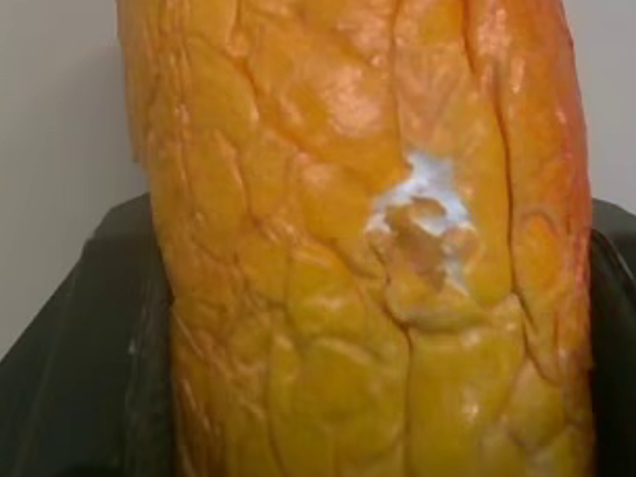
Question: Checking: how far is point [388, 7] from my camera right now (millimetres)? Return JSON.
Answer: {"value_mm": 65}

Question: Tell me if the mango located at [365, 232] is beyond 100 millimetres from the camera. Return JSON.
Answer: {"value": false}

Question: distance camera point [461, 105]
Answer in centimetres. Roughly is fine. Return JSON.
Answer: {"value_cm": 6}

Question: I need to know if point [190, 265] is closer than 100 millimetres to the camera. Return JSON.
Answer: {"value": true}

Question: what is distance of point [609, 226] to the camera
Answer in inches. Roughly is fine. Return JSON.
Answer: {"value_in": 3}

